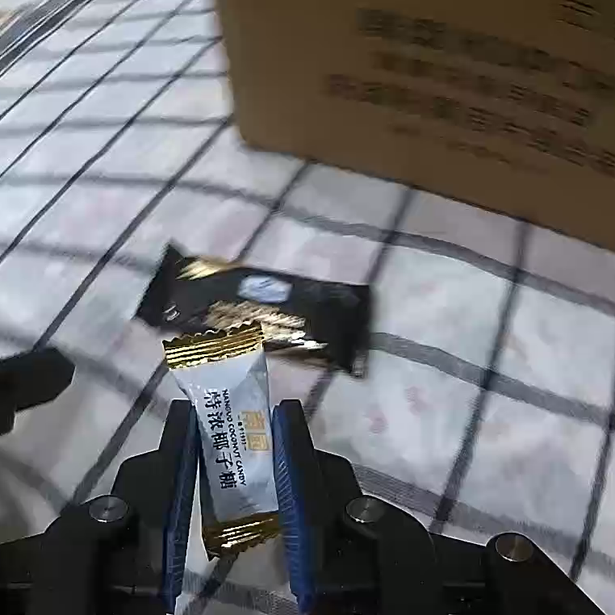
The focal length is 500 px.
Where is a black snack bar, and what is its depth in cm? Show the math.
Location: (318, 321)
Edges: (152, 280), (368, 333)
Span in pixels = sqrt((368 - 152)^2 + (333 - 280)^2) = 222 px
True span ≈ 9.7 cm
Depth = focal length * true span / span in pixels = 500 * 9.7 / 222 = 21.8 cm
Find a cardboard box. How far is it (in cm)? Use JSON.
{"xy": [507, 33], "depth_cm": 14.3}
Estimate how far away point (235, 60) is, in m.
0.215
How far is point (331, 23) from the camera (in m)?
0.177
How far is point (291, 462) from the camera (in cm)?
9.4
